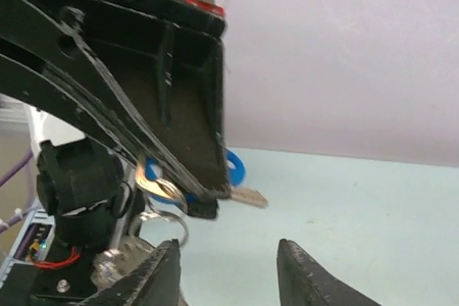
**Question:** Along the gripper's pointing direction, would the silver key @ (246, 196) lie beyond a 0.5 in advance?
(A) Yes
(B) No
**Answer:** A

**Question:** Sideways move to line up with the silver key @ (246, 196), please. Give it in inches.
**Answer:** 0.3 in to the right.

